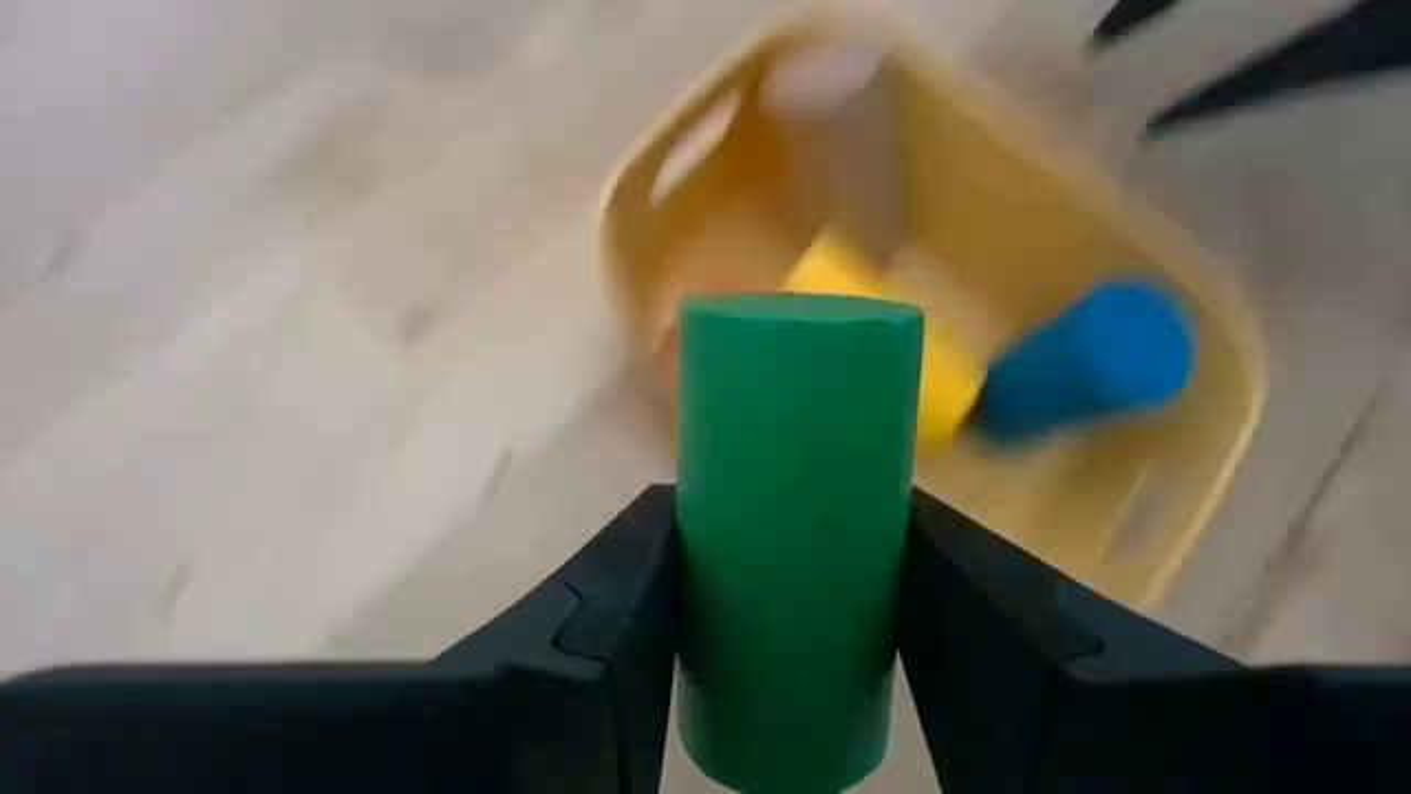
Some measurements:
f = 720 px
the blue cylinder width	27 millimeters
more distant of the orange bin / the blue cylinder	the orange bin
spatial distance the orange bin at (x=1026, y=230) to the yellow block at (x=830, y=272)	56 millimeters
